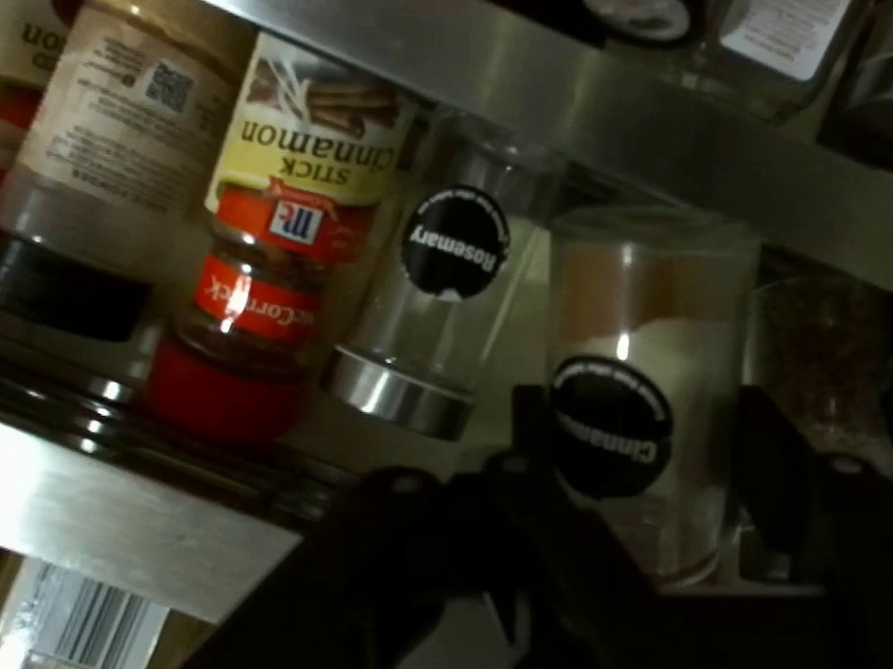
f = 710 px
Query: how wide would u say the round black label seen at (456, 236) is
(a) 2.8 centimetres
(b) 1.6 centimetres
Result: (a) 2.8 centimetres
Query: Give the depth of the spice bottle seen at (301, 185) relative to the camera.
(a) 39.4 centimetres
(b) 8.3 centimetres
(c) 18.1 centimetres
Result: (c) 18.1 centimetres
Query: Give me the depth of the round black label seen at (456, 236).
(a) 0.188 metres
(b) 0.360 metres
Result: (a) 0.188 metres
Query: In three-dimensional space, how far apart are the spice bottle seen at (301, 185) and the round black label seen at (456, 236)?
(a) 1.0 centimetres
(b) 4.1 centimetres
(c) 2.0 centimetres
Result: (b) 4.1 centimetres
